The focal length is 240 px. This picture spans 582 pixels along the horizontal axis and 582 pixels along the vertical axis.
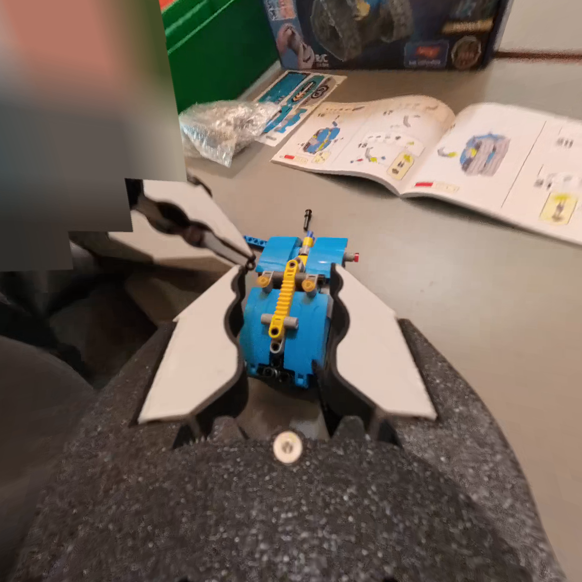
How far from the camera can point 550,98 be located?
0.252 meters

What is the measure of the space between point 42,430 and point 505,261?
0.344 metres

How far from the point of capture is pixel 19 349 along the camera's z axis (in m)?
0.169

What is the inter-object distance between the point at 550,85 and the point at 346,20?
0.258 m

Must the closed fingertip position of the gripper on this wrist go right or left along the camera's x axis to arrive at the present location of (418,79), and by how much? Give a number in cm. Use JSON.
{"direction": "right", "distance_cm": 17.0}

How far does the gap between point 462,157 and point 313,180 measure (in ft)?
0.493

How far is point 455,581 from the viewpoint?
36 mm

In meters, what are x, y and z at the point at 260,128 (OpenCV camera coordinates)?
(-0.042, -0.227, 0.341)

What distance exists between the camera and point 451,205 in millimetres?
230

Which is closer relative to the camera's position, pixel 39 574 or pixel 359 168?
pixel 39 574

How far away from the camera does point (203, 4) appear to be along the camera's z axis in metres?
0.494

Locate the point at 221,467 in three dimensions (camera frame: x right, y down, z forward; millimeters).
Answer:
(-14, 35, 48)

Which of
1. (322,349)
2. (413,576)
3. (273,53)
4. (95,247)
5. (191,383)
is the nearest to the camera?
(413,576)

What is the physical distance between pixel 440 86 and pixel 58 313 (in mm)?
535

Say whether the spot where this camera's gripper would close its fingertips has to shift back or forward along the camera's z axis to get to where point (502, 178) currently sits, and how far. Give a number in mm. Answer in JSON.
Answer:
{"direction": "forward", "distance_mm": 64}

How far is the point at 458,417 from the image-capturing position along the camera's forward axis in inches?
2.38

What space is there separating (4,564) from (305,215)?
0.297 m

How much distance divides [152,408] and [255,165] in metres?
0.345

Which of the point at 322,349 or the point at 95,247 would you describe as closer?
the point at 322,349

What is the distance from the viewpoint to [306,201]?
283 millimetres

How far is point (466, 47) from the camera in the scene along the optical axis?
0.288m

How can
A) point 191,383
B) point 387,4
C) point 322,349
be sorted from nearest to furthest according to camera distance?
1. point 191,383
2. point 322,349
3. point 387,4

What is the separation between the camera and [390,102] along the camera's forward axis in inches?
11.65

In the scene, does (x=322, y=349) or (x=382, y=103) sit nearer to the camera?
(x=322, y=349)

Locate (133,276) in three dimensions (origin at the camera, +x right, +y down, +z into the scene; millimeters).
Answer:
(-195, -17, 301)

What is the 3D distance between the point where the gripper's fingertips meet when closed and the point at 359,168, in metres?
0.173

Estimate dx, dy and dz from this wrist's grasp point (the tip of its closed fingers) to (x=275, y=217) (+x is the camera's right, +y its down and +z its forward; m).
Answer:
(-0.017, -0.070, 0.133)
